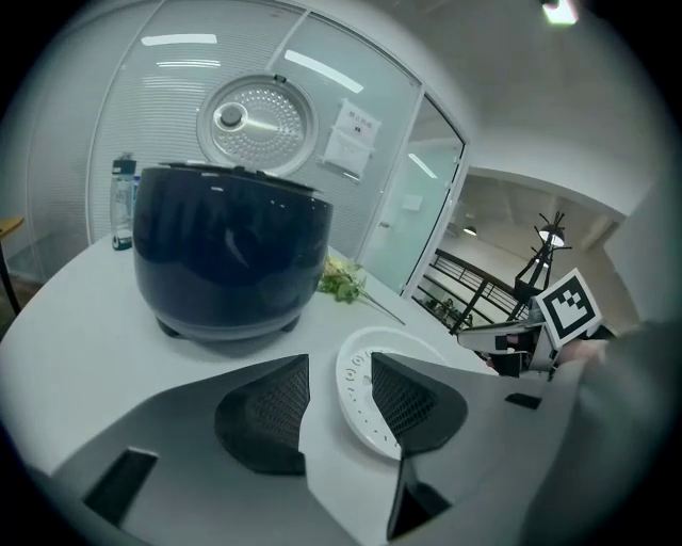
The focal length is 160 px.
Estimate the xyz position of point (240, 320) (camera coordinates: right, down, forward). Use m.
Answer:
(-0.097, 0.045, 0.142)

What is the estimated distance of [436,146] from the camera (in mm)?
1471

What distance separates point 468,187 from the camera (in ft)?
11.272

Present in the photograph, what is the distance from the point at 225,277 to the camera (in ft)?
0.393

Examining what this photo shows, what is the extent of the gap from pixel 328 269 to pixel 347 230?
3.044 feet

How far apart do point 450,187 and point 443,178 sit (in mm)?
131

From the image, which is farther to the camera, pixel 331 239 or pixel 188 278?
pixel 331 239

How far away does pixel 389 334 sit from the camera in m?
0.279

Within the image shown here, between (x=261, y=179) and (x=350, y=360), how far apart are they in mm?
255

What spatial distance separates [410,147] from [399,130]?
1.074m

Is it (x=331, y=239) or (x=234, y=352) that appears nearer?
(x=234, y=352)

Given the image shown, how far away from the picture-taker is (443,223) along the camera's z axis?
1646mm

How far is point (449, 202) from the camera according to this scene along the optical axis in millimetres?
1551

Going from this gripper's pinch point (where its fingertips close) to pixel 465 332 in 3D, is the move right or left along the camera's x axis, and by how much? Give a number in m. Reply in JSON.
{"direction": "right", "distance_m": 0.180}

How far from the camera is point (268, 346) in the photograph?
0.219 metres

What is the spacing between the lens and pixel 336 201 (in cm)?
110.7

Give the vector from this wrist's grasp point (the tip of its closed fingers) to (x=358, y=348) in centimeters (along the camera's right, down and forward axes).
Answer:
(2.6, 6.7, 13.9)

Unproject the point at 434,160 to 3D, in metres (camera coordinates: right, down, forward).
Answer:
(1.170, -1.391, 1.550)

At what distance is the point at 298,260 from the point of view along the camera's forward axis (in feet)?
0.545

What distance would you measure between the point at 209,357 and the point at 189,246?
0.153 meters

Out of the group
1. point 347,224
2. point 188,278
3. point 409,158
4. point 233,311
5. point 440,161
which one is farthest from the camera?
point 409,158

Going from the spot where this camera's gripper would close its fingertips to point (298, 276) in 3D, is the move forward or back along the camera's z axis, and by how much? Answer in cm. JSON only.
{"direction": "forward", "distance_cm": 6.7}

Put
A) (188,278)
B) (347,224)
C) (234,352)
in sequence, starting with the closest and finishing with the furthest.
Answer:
(188,278), (234,352), (347,224)

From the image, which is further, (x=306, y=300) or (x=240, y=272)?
(x=306, y=300)

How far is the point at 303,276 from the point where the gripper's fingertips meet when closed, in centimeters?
10.2

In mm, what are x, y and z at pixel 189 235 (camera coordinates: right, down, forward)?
(-115, -31, 97)

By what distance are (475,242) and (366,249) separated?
481.0 cm
